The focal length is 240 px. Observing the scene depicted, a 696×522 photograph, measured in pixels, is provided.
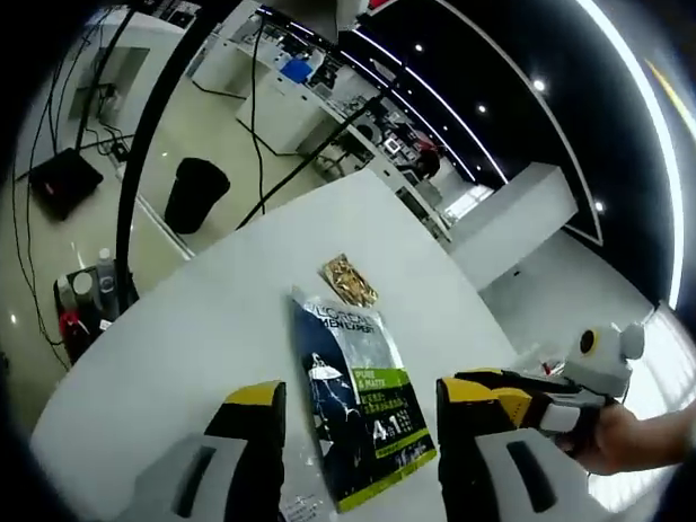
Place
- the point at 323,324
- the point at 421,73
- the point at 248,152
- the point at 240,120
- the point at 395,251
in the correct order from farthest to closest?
the point at 421,73, the point at 240,120, the point at 248,152, the point at 395,251, the point at 323,324

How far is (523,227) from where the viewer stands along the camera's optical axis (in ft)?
7.440

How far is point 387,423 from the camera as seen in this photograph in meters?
0.148

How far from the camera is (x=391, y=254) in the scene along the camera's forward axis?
0.420 meters

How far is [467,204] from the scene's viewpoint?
5.302 m

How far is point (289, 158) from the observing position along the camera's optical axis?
8.138 ft

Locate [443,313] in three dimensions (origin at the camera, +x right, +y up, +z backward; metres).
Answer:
(0.185, -0.102, -0.428)

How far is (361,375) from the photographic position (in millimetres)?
167

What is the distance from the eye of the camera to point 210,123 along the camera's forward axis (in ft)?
5.591

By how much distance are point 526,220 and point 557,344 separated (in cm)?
271.1

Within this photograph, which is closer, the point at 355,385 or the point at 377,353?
the point at 355,385

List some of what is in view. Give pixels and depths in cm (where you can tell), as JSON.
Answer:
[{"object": "shiny floor", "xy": [65, 248]}, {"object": "black bin", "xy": [197, 195], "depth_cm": 83.7}]

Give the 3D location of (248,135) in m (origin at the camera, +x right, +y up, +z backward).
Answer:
(-1.056, 1.334, -2.121)

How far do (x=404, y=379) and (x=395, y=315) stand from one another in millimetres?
91

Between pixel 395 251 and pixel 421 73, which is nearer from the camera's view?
pixel 395 251

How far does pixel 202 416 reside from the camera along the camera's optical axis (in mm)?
75

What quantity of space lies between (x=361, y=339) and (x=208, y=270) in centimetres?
13.4

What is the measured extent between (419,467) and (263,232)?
238mm
